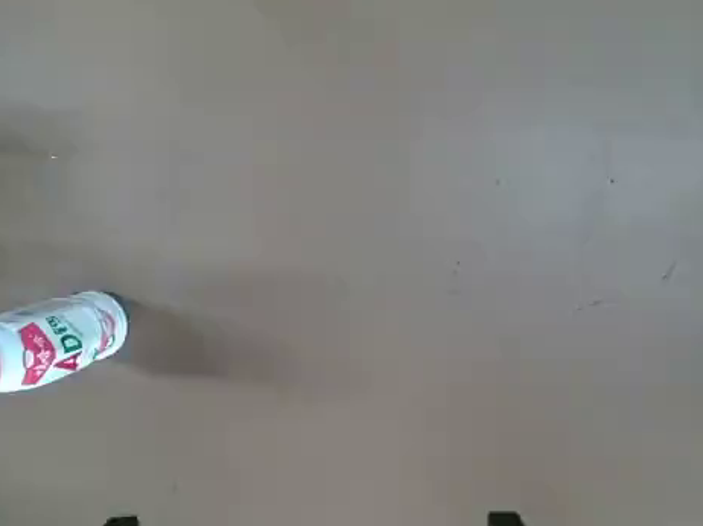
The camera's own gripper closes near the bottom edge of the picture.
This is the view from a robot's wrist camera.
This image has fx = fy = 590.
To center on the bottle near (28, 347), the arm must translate left.
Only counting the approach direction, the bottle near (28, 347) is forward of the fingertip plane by 26.7 centimetres.
